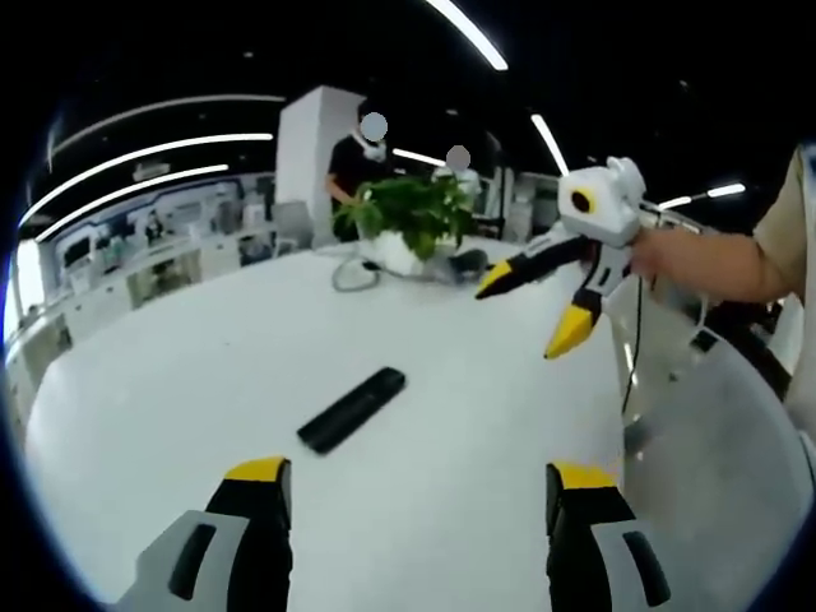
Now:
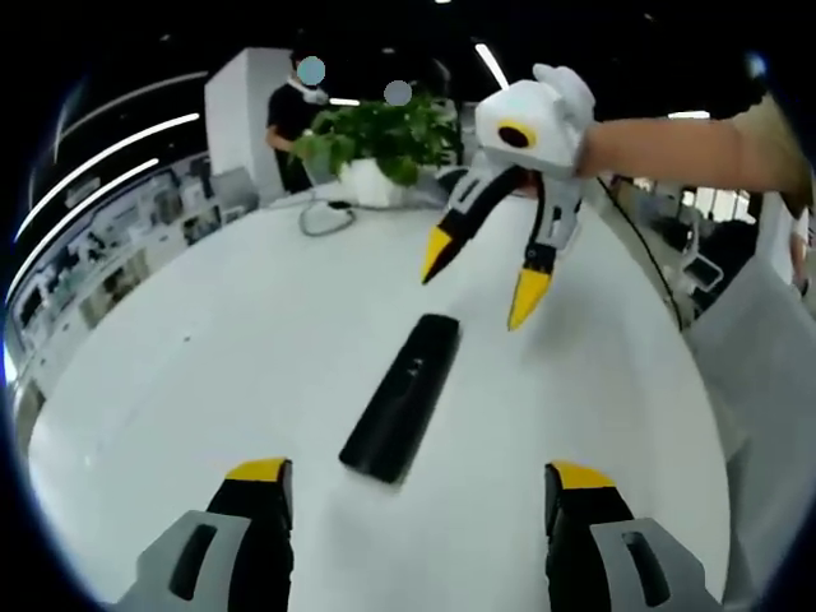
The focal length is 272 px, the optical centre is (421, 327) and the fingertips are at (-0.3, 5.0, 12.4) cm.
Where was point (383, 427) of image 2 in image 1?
[331, 423]
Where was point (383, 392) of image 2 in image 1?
[340, 405]
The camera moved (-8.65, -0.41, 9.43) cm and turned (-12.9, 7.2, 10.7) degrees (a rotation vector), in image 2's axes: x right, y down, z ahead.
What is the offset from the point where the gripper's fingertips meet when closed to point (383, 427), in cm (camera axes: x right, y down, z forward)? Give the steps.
Same point in image 1: (331, 423)
Lens distortion: too large to triangulate
Estimated depth ≈ 16.3 cm
Right of the camera ≈ -2.4 cm
Down from the camera ≈ 6.3 cm
Offset = (right, down, depth) - fingertips = (-2.4, 6.3, 16.3) - (-0.3, 5.0, 12.4) = (-2.1, 1.3, 3.9) cm
Between the fingers? no
